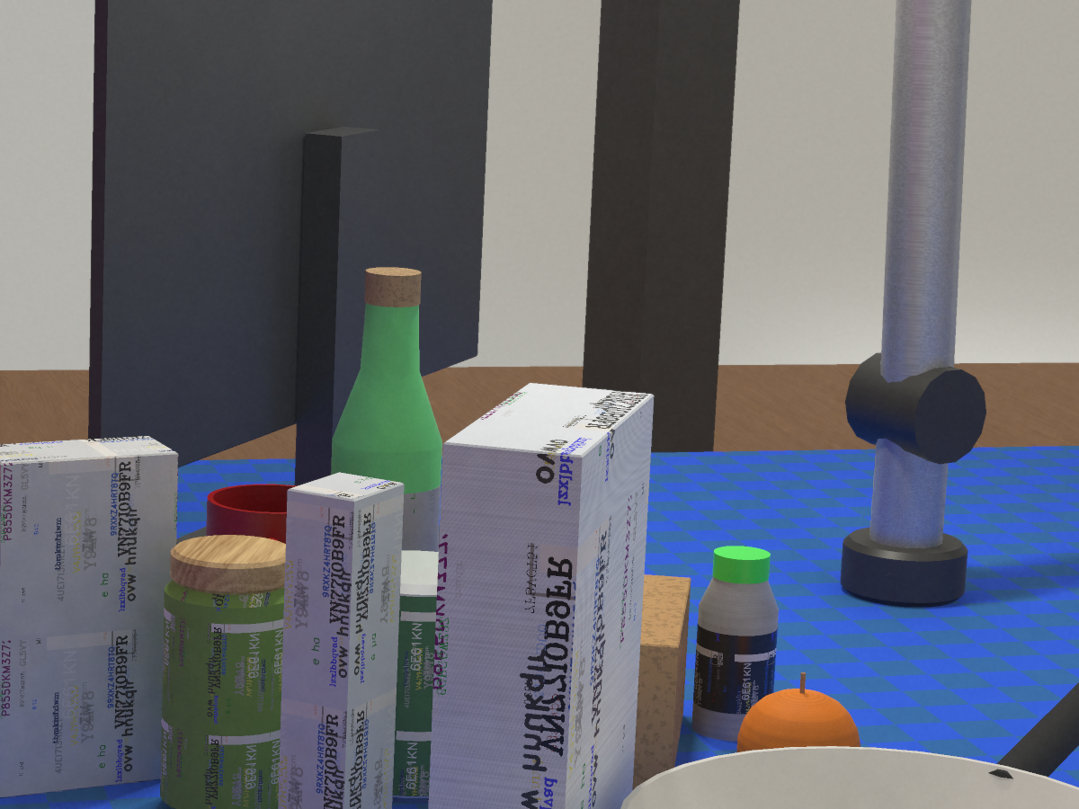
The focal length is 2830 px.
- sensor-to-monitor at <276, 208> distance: 1.71 meters
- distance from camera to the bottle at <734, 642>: 1.49 meters
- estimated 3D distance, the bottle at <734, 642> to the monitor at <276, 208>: 0.42 meters
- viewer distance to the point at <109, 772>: 1.38 meters
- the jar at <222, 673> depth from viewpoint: 1.32 meters
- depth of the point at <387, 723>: 1.29 meters
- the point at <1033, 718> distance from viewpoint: 1.56 meters
